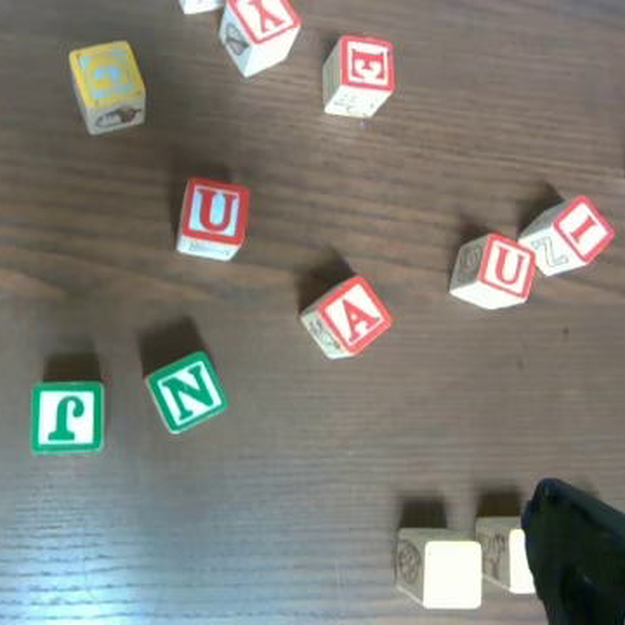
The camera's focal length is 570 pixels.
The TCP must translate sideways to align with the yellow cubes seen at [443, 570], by 98mm right.
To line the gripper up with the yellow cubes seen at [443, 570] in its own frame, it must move 158mm down.
